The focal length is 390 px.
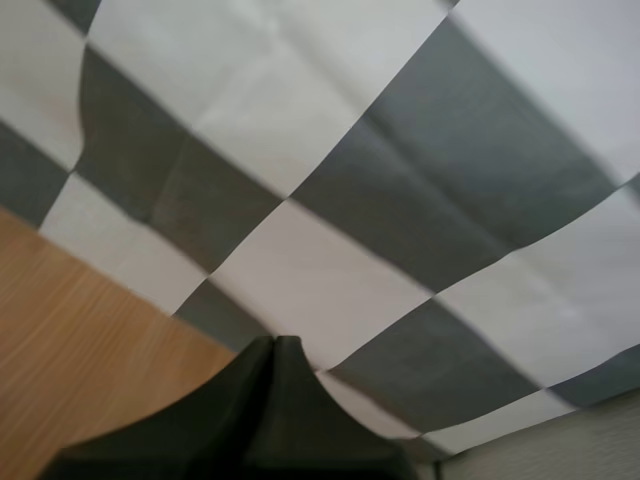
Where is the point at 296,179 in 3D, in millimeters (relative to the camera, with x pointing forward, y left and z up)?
(271, 18, 45)

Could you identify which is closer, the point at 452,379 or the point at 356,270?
the point at 356,270

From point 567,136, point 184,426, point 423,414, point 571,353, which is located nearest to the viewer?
point 184,426

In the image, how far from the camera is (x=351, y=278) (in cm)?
32.9

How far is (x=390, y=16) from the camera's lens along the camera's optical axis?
213 mm

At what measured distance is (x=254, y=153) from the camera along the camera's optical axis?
0.265 meters

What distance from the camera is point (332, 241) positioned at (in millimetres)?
304

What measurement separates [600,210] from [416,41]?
0.166m

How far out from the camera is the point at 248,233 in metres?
0.317

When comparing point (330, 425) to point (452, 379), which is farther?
point (452, 379)

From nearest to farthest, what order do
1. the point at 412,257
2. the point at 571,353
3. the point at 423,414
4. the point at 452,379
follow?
the point at 412,257
the point at 571,353
the point at 452,379
the point at 423,414

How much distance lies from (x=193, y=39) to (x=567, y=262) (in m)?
0.296

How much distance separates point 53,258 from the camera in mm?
382

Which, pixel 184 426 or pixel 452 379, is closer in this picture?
pixel 184 426

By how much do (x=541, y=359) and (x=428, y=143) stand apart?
23.7 cm

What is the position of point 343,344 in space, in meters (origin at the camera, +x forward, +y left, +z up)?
(0.386, -0.021, -0.100)

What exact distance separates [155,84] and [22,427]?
0.905 feet

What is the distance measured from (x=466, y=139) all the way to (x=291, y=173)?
0.116 meters

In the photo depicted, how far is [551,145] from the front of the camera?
23.7cm

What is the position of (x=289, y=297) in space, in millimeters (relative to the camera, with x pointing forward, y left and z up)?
(360, 31, -50)

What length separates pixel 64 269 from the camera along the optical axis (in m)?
0.382

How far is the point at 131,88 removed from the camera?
10.16 inches

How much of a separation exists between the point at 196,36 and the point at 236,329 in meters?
0.295
